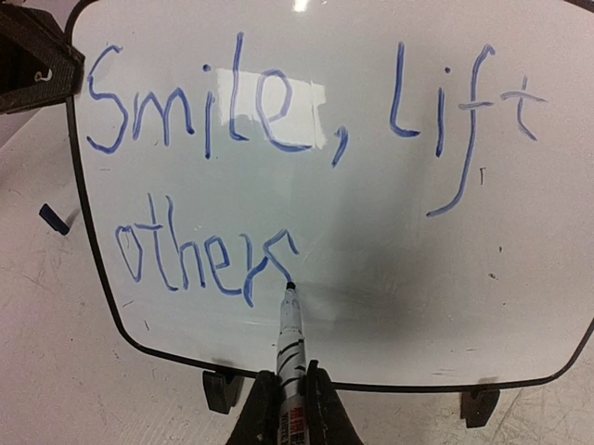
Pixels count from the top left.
The whiteboard @ x=418, y=307 appears at a camera distance of 14 centimetres.
The vector from point x=543, y=285 to the whiteboard @ x=418, y=307 has a length of 7 centimetres.
Weighing the marker @ x=291, y=336 against point x=118, y=244 for camera distance, the nearer is the marker @ x=291, y=336.
The distance separating point x=190, y=124 and the marker @ x=291, y=336 is roughly 9 centimetres.
